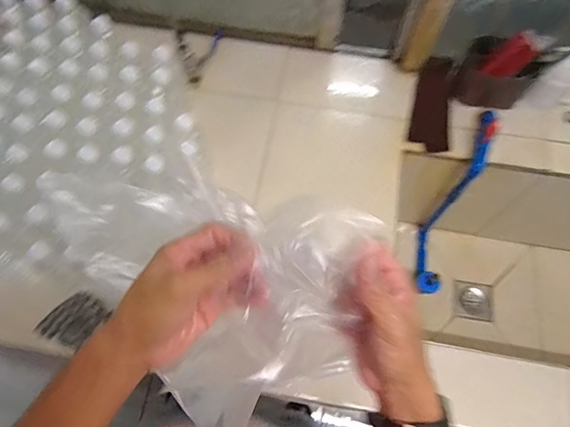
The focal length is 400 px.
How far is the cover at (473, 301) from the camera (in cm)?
112.5
